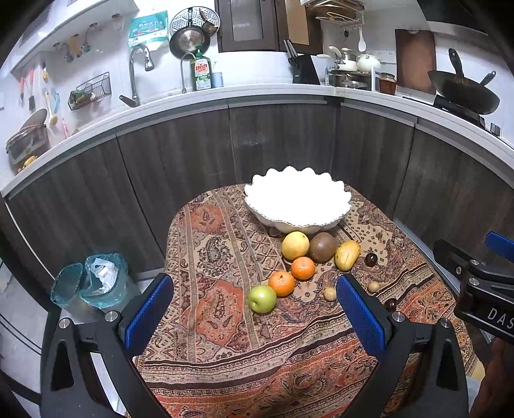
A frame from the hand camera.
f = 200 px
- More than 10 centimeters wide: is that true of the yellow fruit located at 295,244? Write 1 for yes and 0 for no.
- 0
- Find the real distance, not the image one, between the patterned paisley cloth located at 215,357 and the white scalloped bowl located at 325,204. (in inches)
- 18.5 inches.
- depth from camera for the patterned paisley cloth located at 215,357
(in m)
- 0.249 meters.
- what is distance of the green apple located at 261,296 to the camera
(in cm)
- 29.7 centimeters.
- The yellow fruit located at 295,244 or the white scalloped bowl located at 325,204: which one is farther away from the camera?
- The white scalloped bowl.
